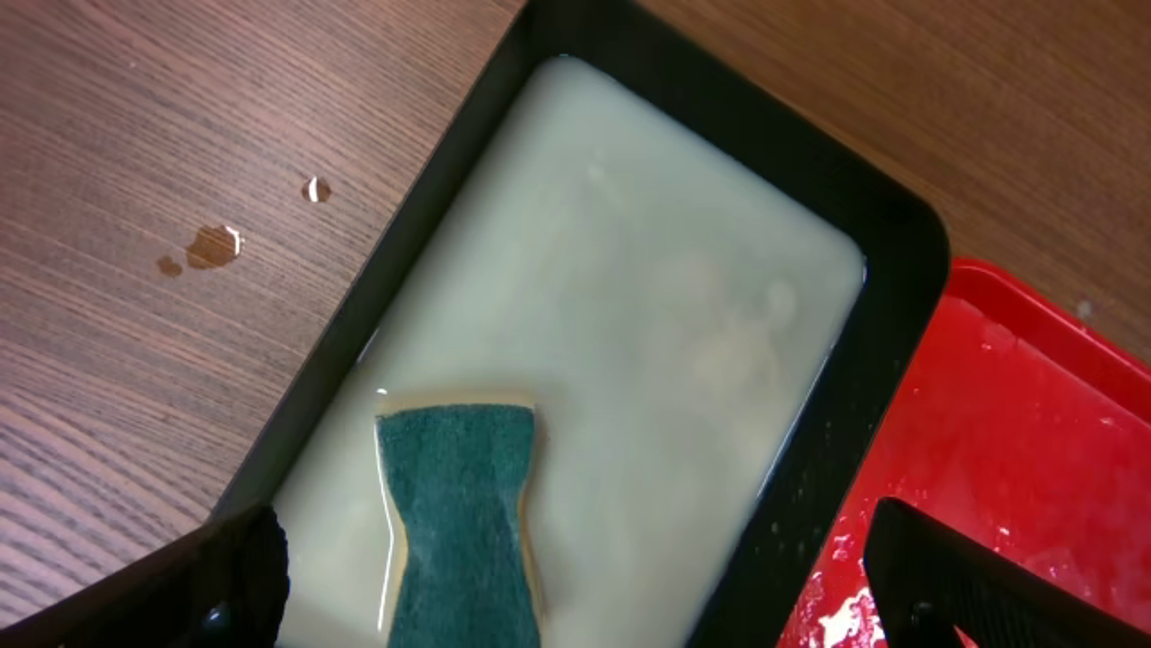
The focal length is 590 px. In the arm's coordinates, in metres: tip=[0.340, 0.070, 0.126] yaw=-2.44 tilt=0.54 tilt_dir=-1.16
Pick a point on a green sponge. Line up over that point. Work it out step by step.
Green sponge: pixel (454, 447)
Going straight down, the gripper lands at: (519, 443)
Error right in the image ≈ -0.022 m
Error up in the image ≈ -0.001 m
Image right, in the arm's axes = (cos(yaw), sin(yaw)) = (cos(-2.44), sin(-2.44)) = (-0.764, -0.645)
Image up, in the arm's axes = (-sin(yaw), cos(yaw)) = (0.645, -0.764)
Move = error right × image right + error up × image up = -0.022 × (-0.764, -0.645) + (-0.001) × (0.645, -0.764) = (0.016, 0.015) m
Goal = tip + move = (0.340, 0.070) + (0.016, 0.015) = (0.356, 0.085) m
Length of the move = √(0.016² + 0.015²) = 0.022 m
Already lined up (within 0.02 m)? 0.022 ≥ 0.02, so no
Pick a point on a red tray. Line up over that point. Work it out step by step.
Red tray: pixel (1013, 443)
Going straight down, the gripper lands at: (519, 443)
Error right in the image ≈ 0.233 m
Error up in the image ≈ -0.008 m
Image right, in the arm's axes = (cos(yaw), sin(yaw)) = (cos(-2.44), sin(-2.44)) = (-0.764, -0.645)
Image up, in the arm's axes = (-sin(yaw), cos(yaw)) = (0.645, -0.764)
Move = error right × image right + error up × image up = 0.233 × (-0.764, -0.645) + (-0.008) × (0.645, -0.764) = (-0.183, -0.144) m
Goal = tip + move = (0.340, 0.070) + (-0.183, -0.144) = (0.157, -0.074) m
Length of the move = √((-0.183)² + (-0.144)²) = 0.233 m
Already lined up (within 0.02 m)? 0.233 ≥ 0.02, so no
